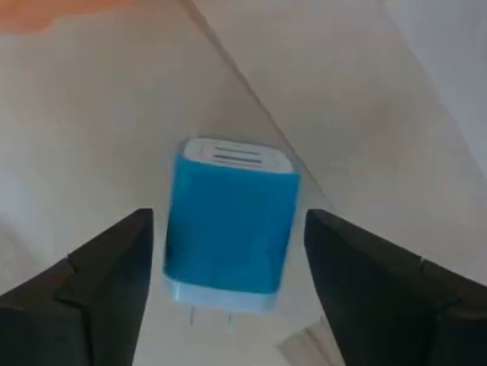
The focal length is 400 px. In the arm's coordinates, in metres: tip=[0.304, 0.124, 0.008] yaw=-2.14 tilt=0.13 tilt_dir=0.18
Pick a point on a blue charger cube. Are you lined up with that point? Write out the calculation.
Blue charger cube: at (231, 233)
Where the gripper would land: (232, 222)
Offset right in the image ≈ -0.001 m
Offset up in the image ≈ 0.001 m
Image right, in the arm's axes = (cos(yaw), sin(yaw)) = (cos(-2.14), sin(-2.14)) = (-0.539, -0.842)
Image up, in the arm's axes = (-sin(yaw), cos(yaw)) = (0.842, -0.539)
Move = offset right × image right + offset up × image up = -0.001 × (-0.539, -0.842) + 0.001 × (0.842, -0.539) = (0.001, 0.000) m
New position = tip + move = (0.304, 0.124) + (0.001, 0.000) = (0.305, 0.124) m
Length of the move = √(0.001² + 0.000²) = 0.001 m
Lined up (within 0.02 m)? 0.001 < 0.02, so yes
